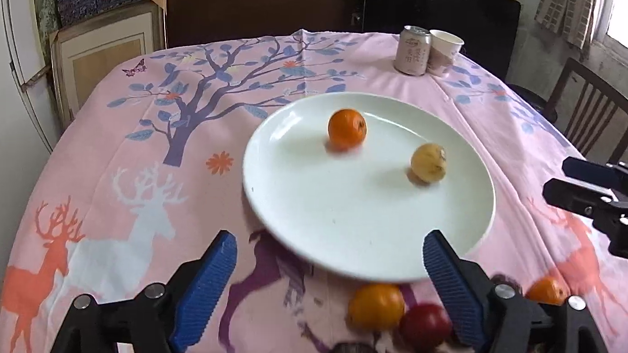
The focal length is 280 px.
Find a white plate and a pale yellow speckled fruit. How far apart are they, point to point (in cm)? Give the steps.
White plate: pixel (349, 212), depth ≈ 25.6 cm
Pale yellow speckled fruit: pixel (428, 158), depth ≈ 27.8 cm
Difference across the image ≈ 9.7 cm
Depth difference = 27.8 − 25.6 = 2.2 cm
Straight-line distance = √(difference across the image² + depth difference²) = √(9.7² + 2.2²) = 9.9 cm
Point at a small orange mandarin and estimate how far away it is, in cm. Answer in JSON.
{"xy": [546, 290], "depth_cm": 16.4}
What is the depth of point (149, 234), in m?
0.215
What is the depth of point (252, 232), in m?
0.236
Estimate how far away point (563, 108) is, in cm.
108.9
